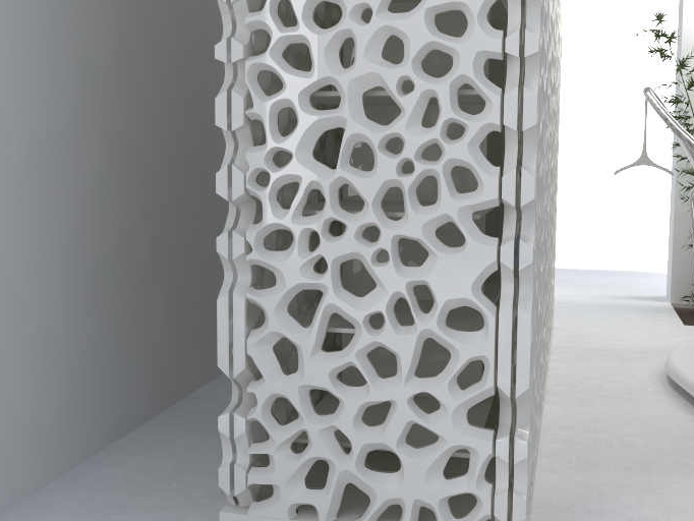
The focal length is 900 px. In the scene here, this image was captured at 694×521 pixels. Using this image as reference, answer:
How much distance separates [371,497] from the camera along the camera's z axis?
12.0 feet

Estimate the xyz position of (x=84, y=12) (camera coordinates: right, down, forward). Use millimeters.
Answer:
(-1319, -1247, 4507)

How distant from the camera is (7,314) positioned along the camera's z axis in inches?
157

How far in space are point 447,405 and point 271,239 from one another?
1.10 metres

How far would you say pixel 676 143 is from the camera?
29.7 feet

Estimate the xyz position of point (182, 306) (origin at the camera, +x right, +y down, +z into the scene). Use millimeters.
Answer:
(-1056, 297, 5795)

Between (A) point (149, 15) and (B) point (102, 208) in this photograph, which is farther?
(A) point (149, 15)

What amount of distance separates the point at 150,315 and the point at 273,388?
190 cm

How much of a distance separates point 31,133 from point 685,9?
745 cm

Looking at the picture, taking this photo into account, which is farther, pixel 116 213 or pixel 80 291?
pixel 116 213

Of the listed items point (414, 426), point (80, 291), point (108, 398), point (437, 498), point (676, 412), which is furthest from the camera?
point (676, 412)

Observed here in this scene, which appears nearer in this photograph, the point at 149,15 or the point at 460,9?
the point at 460,9

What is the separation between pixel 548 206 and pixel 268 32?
8.06 feet

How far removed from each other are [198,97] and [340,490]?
3.15 m

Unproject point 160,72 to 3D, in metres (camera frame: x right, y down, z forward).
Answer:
(-1.11, -1.12, 5.35)

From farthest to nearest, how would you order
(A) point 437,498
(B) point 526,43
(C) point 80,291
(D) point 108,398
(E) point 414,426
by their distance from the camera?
(D) point 108,398 > (C) point 80,291 > (E) point 414,426 > (A) point 437,498 > (B) point 526,43

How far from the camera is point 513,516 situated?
11.5 ft

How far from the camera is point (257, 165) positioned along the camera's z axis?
3574 millimetres

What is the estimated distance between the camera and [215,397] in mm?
5902

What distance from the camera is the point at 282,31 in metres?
3.50

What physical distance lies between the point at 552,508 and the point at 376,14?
2.33 m

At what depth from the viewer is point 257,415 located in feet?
12.1

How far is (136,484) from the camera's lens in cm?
436
